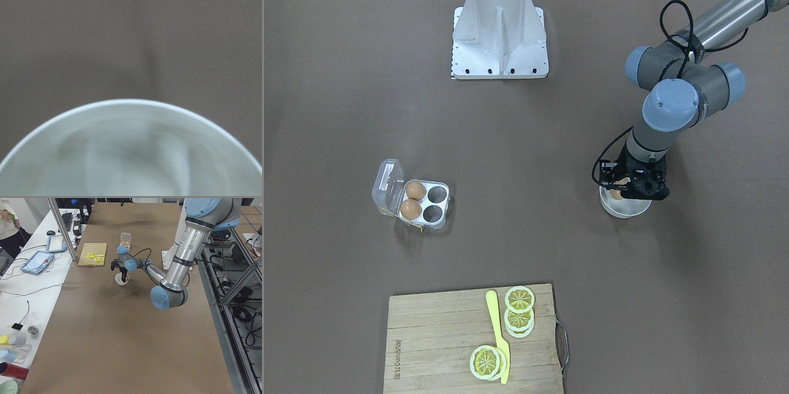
Q1. What distance is the point at x=67, y=109 from the camera at? Use a full sentence.
A1. Looking through the camera, the point at x=67, y=109 is about 16.3 cm away.

Q2. What is the distance between the round white bowl at pixel x=27, y=152 and the point at x=9, y=163, measured point to point? Use a full sentence.
A2. The point at x=9, y=163 lies at a distance from the round white bowl at pixel x=27, y=152 of about 1.0 cm.

Q3. Camera-to-round white bowl at pixel x=27, y=152 range? Use a full sentence.
A3. The depth of the round white bowl at pixel x=27, y=152 is 15.0 cm.

Q4. Tell me how far it is between the point at x=223, y=50 and the point at x=71, y=99. Use a full sentence.
A4. In the real scene, the point at x=223, y=50 and the point at x=71, y=99 are separated by 8.2 cm, point to point.

Q5. Depth of the point at x=67, y=67 from the viewer? Use a full sentence.
A5. From the lens, the point at x=67, y=67 is about 16.3 cm away.

Q6. Work out how far the point at x=165, y=175 is from the point at x=67, y=67. Use a full sentence.
A6. The actual distance between the point at x=165, y=175 and the point at x=67, y=67 is close to 7.4 cm.

